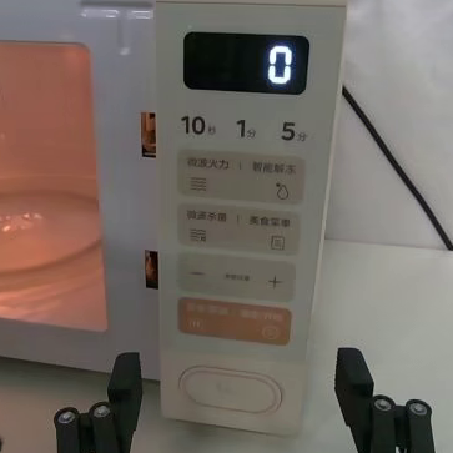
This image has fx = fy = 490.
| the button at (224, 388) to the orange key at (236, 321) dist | 4.6 cm. |
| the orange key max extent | 5.7 cm. |
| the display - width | 2.3 cm. |
